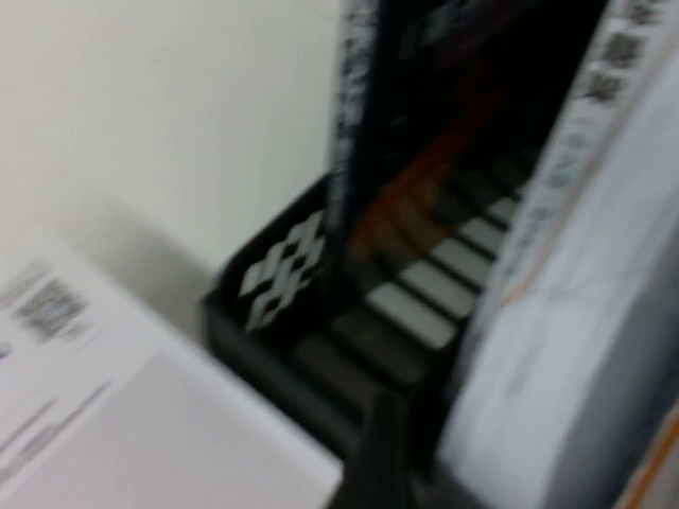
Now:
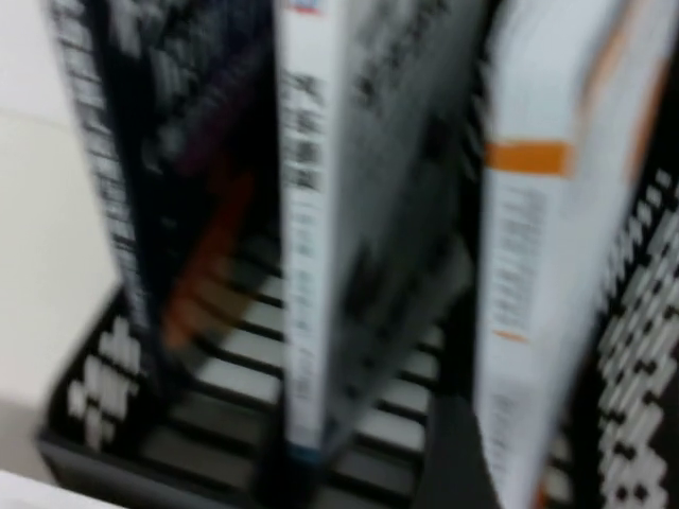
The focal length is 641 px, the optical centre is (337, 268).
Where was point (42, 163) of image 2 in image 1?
[271, 45]
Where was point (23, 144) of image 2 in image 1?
[259, 22]
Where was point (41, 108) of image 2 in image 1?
out of view
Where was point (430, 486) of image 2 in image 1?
on the gripper
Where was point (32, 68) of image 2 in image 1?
out of view
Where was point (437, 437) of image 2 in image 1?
on the gripper
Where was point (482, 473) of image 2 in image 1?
on the gripper
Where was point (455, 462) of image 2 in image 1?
on the gripper
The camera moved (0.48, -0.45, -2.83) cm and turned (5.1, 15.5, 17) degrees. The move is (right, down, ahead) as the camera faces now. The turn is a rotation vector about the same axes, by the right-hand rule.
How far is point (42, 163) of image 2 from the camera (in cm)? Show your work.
Same point in image 1: (271, 45)
Lens distortion: small
Corrected for the turn = (271, 45) rotated by (-5.1, -15.5, -17) degrees = (33, 148)
Parallax in y = 148 - 163 = -15 px
Pixels from centre = 148 - 268 = -120 px
Depth = (focal length * move down - pixels from centre * move ahead) / parallax = (641 * (-0.45) - (-120) * (-2.83)) / (-15) = (-288.45 - 339.6) / (-15) = -628.05 / (-15) = 41.9 cm
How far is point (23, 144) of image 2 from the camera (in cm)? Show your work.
Same point in image 1: (259, 22)
Lens distortion: small
Corrected for the turn = (259, 22) rotated by (-5.1, -15.5, -17) degrees = (13, 128)
Parallax in y = 128 - 144 = -16 px
Pixels from centre = 128 - 268 = -140 px
Depth = (focal length * move down - pixels from centre * move ahead) / parallax = (641 * (-0.45) - (-140) * (-2.83)) / (-16) = (-288.45 - 396.2) / (-16) = -684.65 / (-16) = 42.8 cm
